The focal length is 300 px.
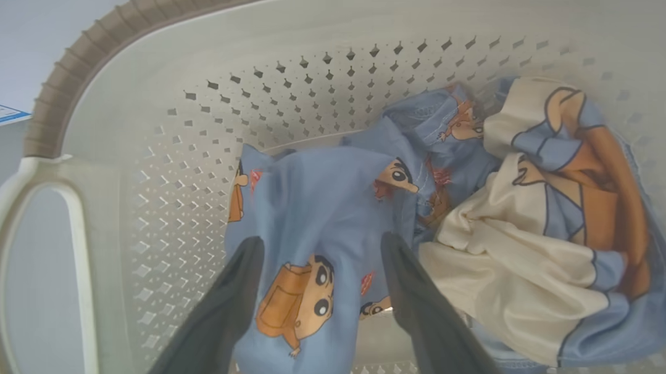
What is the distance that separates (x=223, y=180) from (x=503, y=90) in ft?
0.599

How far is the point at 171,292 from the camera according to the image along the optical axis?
0.556 feet

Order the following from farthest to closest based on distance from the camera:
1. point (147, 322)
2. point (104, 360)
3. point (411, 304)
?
point (147, 322)
point (104, 360)
point (411, 304)

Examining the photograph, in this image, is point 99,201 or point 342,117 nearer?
point 99,201

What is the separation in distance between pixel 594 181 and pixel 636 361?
0.316 feet

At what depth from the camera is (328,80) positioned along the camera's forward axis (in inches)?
7.02

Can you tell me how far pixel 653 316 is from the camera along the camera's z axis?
0.127 metres

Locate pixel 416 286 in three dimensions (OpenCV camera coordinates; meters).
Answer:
(0.022, 0.026, 0.076)

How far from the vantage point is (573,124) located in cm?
14.9

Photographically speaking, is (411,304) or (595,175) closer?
(411,304)

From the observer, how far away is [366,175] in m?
0.156

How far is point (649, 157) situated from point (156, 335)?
26.5 centimetres

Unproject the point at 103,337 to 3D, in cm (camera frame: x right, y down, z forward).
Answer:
(-10.5, 6.9, 13.1)

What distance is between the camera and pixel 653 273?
0.443 feet

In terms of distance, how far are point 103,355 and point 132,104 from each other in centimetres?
11.6

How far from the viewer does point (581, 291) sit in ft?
0.421

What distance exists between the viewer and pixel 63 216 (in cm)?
12.7

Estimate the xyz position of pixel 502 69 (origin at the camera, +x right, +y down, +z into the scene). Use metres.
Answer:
(0.094, -0.065, 0.171)

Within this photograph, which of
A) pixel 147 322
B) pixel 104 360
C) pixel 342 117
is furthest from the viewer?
pixel 342 117

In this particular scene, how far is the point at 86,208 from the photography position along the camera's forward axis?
13.3 cm

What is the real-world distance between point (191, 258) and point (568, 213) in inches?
8.24

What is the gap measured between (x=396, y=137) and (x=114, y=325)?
177mm

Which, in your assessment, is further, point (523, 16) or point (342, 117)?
point (342, 117)
